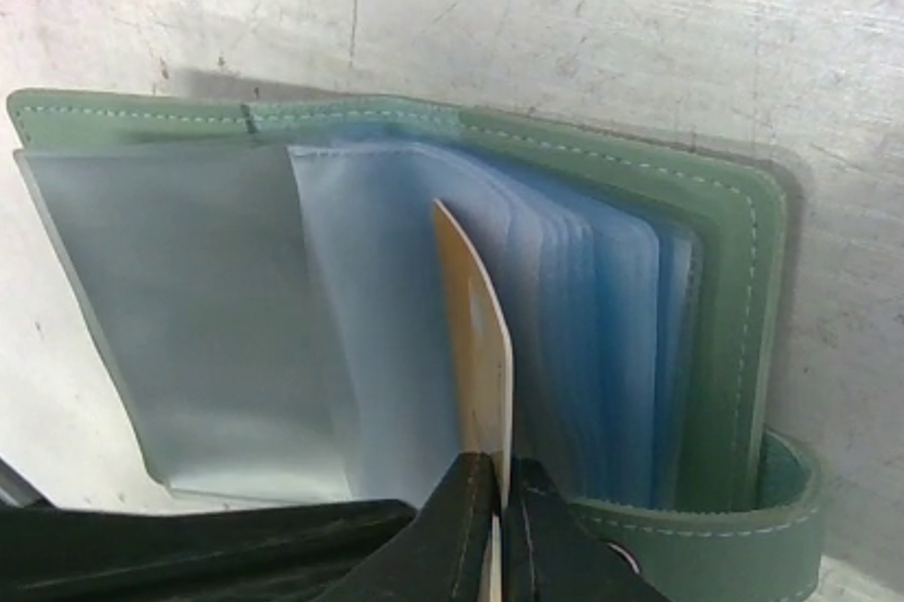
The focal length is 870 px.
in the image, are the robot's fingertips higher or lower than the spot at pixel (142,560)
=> higher
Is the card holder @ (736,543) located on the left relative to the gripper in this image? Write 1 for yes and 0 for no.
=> 0
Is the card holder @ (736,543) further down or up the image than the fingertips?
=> down
